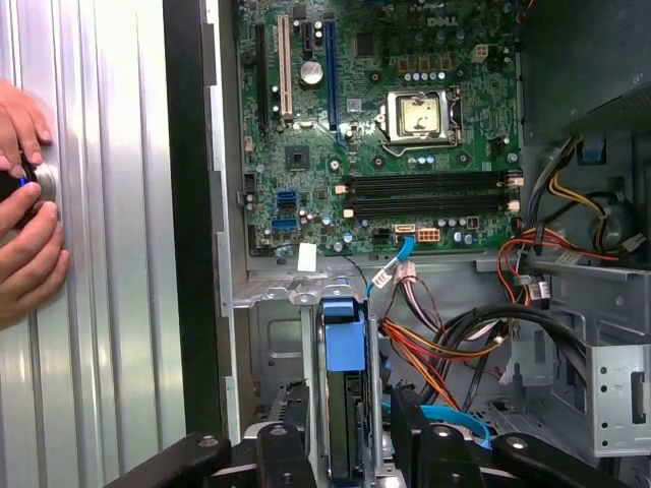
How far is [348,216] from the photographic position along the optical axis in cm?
33.8

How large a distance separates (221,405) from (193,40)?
18.7 centimetres

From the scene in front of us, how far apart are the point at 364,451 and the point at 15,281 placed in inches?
13.10

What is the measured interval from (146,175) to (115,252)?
0.080 meters

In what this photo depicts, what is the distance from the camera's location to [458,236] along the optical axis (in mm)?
350

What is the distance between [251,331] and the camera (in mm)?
378

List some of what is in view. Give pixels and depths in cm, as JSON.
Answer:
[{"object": "disk", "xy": [342, 341], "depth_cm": 22.1}, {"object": "bench", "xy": [112, 305], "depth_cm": 38.2}, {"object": "bay wall", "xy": [271, 334], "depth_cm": 37.9}]

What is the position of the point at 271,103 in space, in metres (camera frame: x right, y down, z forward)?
(-0.048, -0.129, 0.355)

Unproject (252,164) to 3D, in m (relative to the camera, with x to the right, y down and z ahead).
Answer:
(-0.065, -0.076, 0.359)

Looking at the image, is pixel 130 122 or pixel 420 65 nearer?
pixel 420 65

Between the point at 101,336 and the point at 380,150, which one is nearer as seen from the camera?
the point at 380,150

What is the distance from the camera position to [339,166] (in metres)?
0.357

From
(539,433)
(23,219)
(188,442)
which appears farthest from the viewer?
(23,219)

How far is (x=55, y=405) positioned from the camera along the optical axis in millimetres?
383

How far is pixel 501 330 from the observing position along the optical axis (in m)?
0.325

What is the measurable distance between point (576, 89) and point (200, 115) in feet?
0.856

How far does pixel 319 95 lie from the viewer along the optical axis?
0.357m

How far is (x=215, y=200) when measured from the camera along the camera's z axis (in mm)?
209
